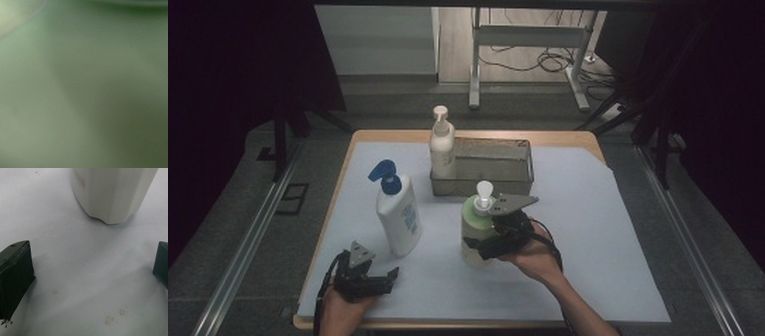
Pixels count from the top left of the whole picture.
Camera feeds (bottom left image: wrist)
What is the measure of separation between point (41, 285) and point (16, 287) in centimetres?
2.5

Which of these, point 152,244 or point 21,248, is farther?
point 152,244

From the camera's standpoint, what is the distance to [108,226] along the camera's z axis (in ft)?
0.391

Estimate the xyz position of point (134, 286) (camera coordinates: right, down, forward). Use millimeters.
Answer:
(33, 23, 99)

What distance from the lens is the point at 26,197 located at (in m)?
0.130

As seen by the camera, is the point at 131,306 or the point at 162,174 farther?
the point at 162,174

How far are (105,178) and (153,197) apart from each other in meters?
0.071

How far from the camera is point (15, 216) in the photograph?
0.395 feet

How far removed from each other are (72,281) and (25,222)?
2.38 inches

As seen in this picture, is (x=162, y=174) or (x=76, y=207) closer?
(x=76, y=207)

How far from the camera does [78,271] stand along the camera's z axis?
0.337ft

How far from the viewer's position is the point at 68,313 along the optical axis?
9.1cm

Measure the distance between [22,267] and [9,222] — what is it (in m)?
0.056

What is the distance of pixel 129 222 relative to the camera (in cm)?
12.1

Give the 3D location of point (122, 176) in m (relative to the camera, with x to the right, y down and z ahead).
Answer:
(0.021, -0.040, 0.080)

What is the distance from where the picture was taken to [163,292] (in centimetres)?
9.8

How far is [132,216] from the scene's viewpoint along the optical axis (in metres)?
0.124

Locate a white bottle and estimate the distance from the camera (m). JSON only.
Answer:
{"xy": [113, 192], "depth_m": 0.091}
